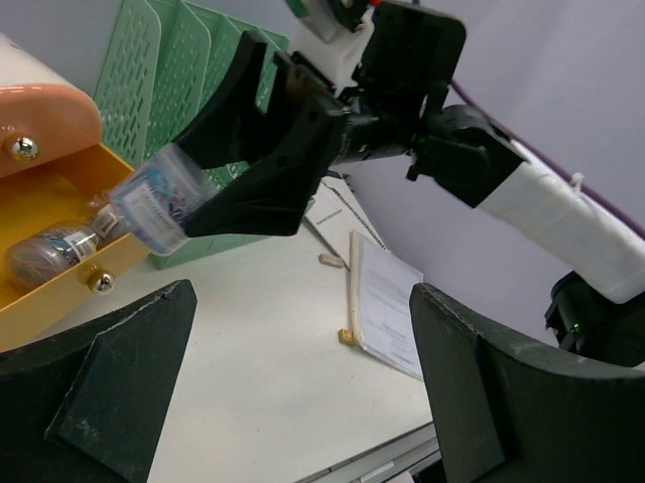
Relative to the TCP, is the brass knob @ <102, 282> off to the right? Return a boolean.
Answer: False
Quick check: fingertips to the brass knob @ <102, 282>, along the approach axis, how far? Round it.
Answer: 11 centimeters
